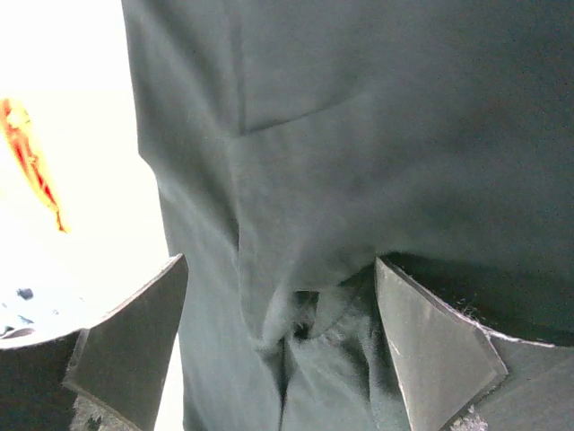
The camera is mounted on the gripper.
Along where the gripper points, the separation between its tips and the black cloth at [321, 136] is 36 millimetres.
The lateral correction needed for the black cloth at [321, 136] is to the right.
